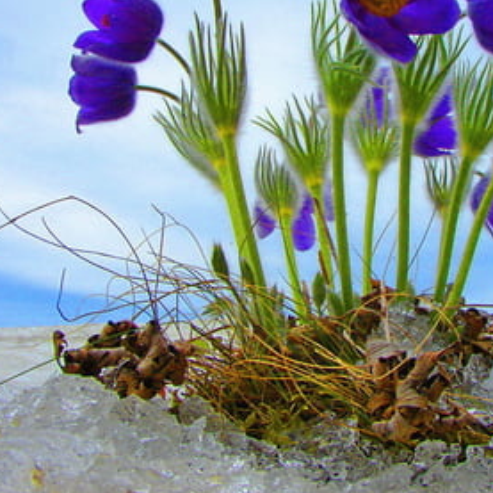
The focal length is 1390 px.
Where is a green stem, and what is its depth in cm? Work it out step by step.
Location: (340, 209)
Endpoints: (337, 113), (347, 308)
Apparent span = √((347 − 337)² + (308 − 113)²) = 195 px
Actual span ≈ 7.4 cm
Distance from the camera = focal length × actual span / apparent span = 1390 × 7.4 / 195 = 52.7 cm
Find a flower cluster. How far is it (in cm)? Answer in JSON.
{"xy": [369, 96], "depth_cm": 55.5}
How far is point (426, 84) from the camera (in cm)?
51.4
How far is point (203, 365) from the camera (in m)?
0.51
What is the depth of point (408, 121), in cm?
51.7
